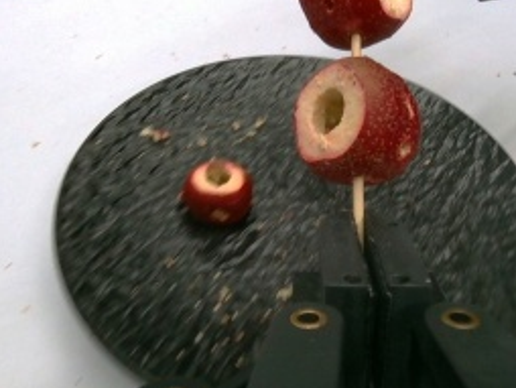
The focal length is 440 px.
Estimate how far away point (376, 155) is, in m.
0.085
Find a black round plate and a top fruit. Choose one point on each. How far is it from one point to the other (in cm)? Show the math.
Black round plate: at (179, 285), depth ≈ 16.7 cm
Top fruit: at (350, 7), depth ≈ 9.6 cm
Gap in the image plane ≈ 9.2 cm
Depth gap = 16.7 − 9.6 = 7.1 cm
Distance = √(gap in the image plane² + depth gap²) = √(9.2² + 7.1²) = 11.6 cm
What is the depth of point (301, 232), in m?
0.196
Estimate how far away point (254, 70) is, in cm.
25.2
